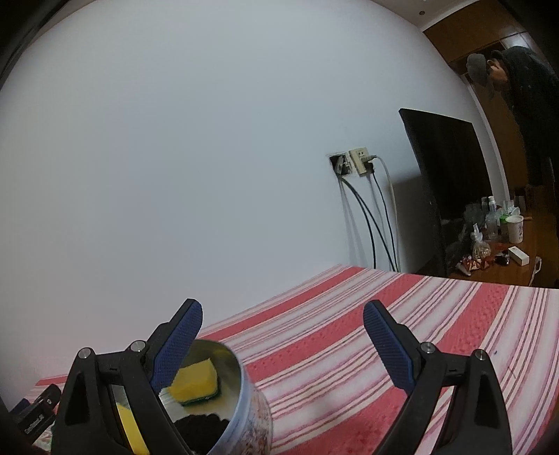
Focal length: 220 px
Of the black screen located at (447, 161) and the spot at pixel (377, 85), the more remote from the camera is the spot at pixel (377, 85).
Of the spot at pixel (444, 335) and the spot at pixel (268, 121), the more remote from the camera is the spot at pixel (268, 121).
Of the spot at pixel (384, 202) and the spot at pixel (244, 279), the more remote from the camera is the spot at pixel (384, 202).
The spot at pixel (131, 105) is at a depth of 15.3 inches.
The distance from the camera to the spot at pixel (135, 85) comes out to 15.1 inches.
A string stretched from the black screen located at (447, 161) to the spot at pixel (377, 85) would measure 17.1 inches.
